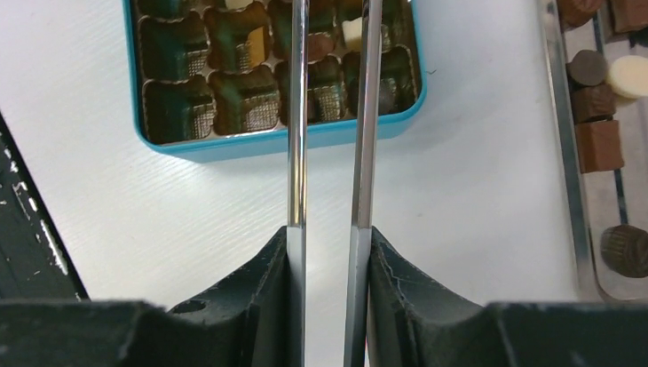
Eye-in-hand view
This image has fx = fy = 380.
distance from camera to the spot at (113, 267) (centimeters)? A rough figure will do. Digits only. 30
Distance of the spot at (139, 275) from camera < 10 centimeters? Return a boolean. False
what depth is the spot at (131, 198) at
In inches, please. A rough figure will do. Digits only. 12
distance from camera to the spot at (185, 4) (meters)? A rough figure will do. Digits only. 0.29
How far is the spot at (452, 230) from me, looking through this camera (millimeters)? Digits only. 276
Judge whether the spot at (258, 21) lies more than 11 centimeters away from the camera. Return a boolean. True
